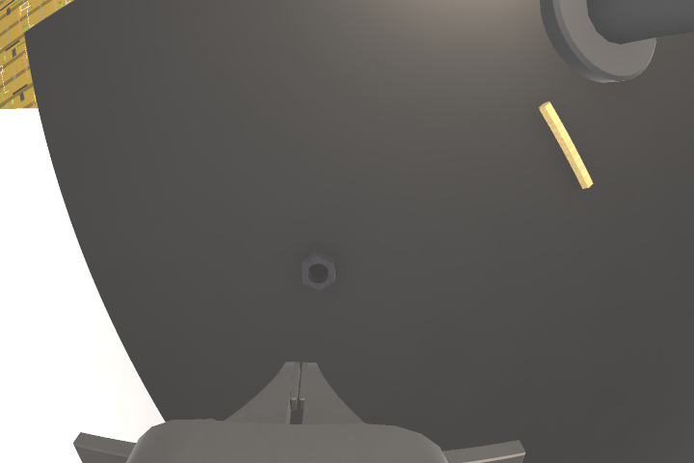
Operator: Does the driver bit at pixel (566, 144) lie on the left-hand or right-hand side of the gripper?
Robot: right
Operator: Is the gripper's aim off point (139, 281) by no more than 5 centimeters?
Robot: Nope.
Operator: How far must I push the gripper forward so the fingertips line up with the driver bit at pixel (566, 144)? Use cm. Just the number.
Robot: 9.7
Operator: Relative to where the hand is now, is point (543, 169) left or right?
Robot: right
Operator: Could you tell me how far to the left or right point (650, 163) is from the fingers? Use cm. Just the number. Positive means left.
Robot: -24.6
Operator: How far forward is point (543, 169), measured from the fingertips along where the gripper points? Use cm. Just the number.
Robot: 10.6
